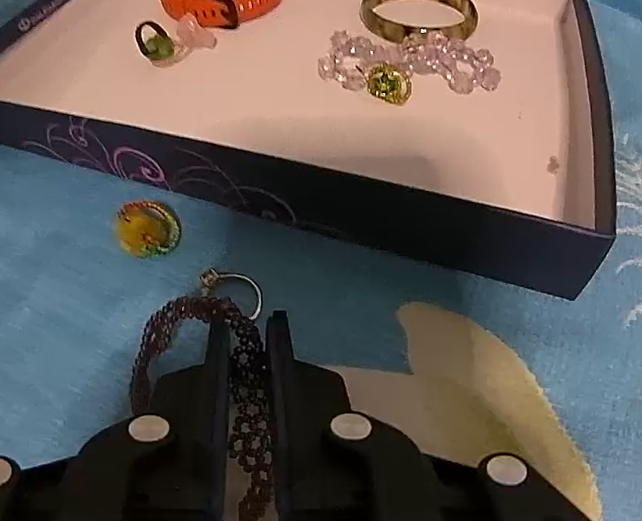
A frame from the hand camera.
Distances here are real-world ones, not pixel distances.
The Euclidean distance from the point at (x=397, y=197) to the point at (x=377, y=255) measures 27 mm.
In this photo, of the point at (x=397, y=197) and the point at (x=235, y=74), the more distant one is the point at (x=235, y=74).
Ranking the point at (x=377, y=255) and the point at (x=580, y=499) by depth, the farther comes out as the point at (x=377, y=255).
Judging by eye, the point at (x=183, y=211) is 173 mm from the camera.
